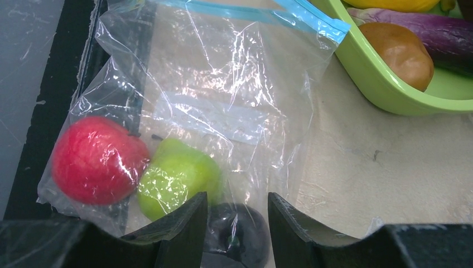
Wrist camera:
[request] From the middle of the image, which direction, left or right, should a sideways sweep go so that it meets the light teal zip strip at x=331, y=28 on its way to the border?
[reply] right
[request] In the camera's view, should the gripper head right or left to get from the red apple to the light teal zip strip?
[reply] right
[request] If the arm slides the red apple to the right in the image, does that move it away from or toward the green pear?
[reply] toward
